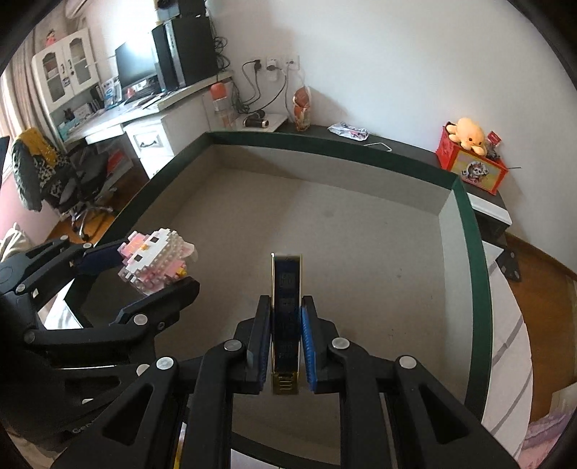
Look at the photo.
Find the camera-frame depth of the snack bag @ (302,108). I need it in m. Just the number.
0.869
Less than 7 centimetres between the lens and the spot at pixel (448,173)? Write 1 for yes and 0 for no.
0
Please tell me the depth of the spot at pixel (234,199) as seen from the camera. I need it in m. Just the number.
0.217
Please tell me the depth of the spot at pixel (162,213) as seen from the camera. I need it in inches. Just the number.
7.5
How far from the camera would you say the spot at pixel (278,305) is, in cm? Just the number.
10.6
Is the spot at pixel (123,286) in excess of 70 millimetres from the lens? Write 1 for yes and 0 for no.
1
